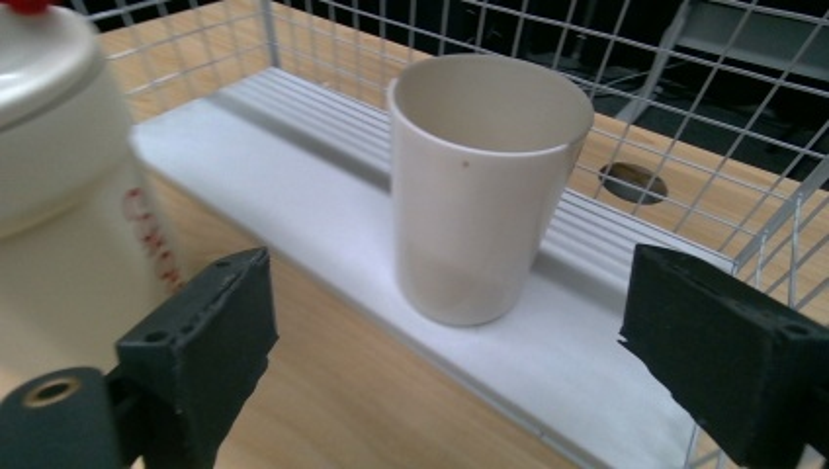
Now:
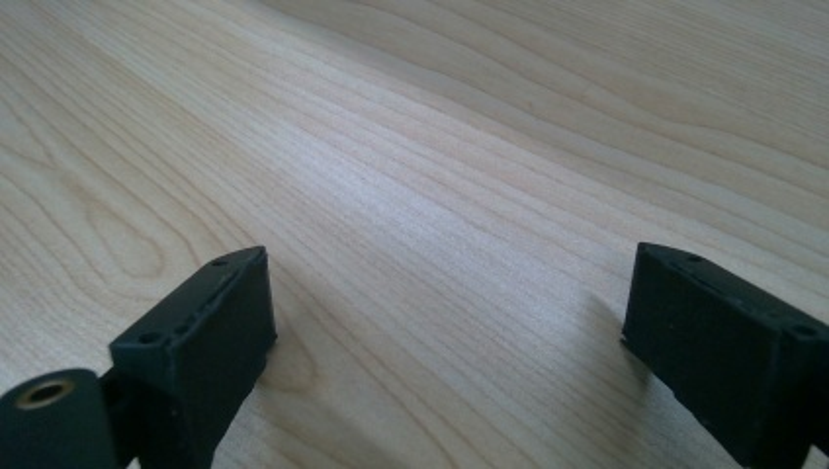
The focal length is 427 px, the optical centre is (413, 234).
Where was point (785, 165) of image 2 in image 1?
out of view
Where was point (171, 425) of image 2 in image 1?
on the gripper
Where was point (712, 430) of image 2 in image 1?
on the gripper
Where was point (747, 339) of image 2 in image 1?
on the gripper
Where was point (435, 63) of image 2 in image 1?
out of view
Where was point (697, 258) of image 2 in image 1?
on the gripper
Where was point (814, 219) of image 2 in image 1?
out of view
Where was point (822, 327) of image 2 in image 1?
on the gripper
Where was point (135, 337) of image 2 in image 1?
on the gripper
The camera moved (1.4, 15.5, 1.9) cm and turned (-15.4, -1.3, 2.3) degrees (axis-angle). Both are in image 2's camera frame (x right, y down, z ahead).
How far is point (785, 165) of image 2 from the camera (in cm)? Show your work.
Match in image 1: out of view, so can't triangulate
Estimated depth: about 12.3 cm
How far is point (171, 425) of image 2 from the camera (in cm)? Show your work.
Match in image 1: it moves with the camera, so can't triangulate
Estimated depth: about 5.6 cm
